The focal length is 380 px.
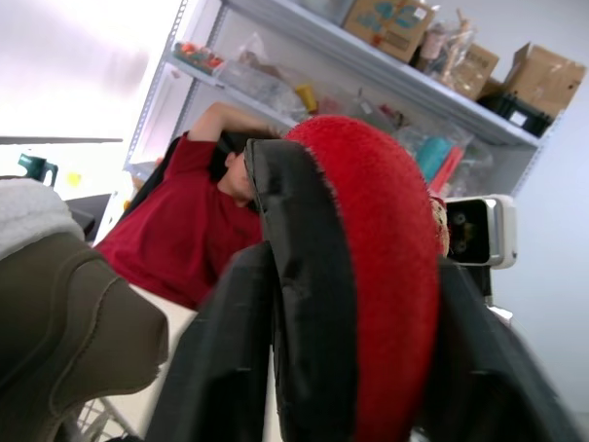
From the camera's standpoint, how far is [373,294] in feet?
0.209

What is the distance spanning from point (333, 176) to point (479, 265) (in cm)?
21.6

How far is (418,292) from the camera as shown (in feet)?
0.209

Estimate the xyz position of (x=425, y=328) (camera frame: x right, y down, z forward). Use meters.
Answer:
(0.021, 0.017, 0.062)

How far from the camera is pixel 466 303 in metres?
0.061

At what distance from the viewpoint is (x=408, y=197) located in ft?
0.224

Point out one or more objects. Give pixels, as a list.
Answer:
- red shirt [193, 234]
- dark teal jug [37, 166]

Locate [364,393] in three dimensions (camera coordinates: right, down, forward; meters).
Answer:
(0.011, 0.028, 0.061)

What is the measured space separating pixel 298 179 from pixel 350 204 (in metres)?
0.012

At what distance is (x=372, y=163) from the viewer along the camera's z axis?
71 millimetres

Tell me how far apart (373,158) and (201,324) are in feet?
0.139

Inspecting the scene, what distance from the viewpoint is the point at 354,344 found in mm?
63

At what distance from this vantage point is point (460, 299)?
63 millimetres

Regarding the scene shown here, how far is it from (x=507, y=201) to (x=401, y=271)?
0.237 m

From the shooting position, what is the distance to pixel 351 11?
1.176m
